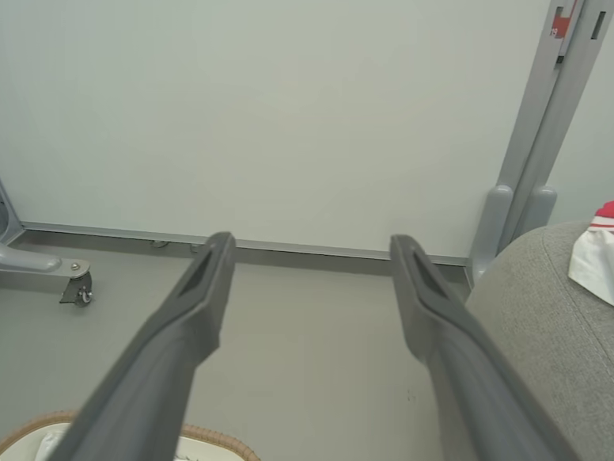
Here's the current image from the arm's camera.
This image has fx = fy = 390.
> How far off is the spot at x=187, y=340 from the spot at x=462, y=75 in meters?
Best guess: 0.622 meters.
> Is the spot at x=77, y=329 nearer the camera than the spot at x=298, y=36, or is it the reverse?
The spot at x=298, y=36 is closest.
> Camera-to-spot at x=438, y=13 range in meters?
The spot at x=438, y=13 sits about 0.546 meters away.
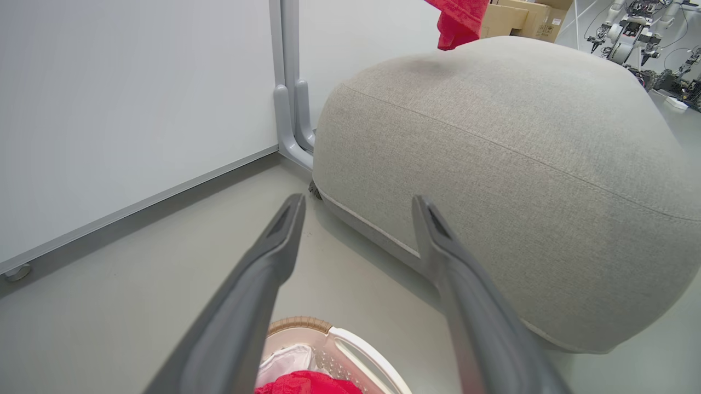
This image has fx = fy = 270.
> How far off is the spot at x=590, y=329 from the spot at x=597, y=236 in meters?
Best guess: 0.137 meters.
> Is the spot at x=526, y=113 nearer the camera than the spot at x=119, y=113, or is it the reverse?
The spot at x=526, y=113 is closest.
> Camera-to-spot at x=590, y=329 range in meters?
The spot at x=590, y=329 sits about 0.327 meters away.
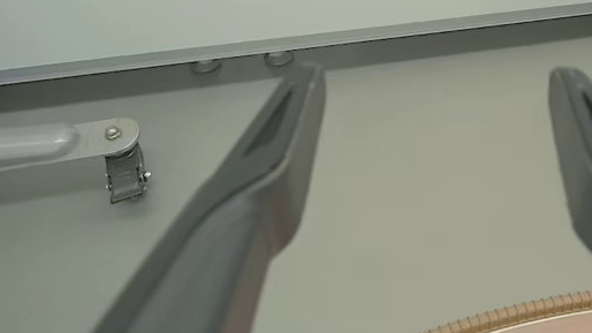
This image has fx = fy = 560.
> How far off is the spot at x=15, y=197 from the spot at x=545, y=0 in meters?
Best guess: 0.704 meters.
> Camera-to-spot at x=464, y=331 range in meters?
The spot at x=464, y=331 sits about 0.389 meters away.
